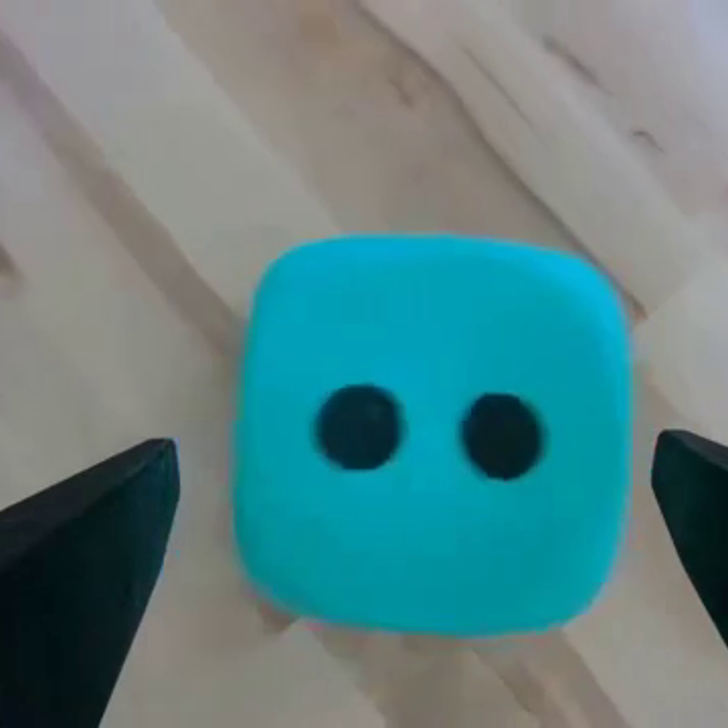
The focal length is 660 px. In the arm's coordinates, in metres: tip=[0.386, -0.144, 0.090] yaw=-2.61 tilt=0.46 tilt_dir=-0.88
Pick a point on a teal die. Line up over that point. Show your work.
Teal die: pixel (435, 425)
Where the gripper would land: (432, 464)
Error right in the image ≈ 0.000 m
Error up in the image ≈ 0.007 m
Image right, in the arm's axes = (cos(yaw), sin(yaw)) = (cos(-2.61), sin(-2.61)) = (-0.862, -0.507)
Image up, in the arm's axes = (-sin(yaw), cos(yaw)) = (0.507, -0.862)
Move = error right × image right + error up × image up = 0.000 × (-0.862, -0.507) + 0.007 × (0.507, -0.862) = (0.004, -0.006) m
Target = tip + move = (0.386, -0.144) + (0.004, -0.006) = (0.390, -0.150) m
Distance to move = √(0.004² + (-0.006)²) = 0.007 m
Lined up before moving (within 0.02 m)? 0.007 < 0.02, so yes
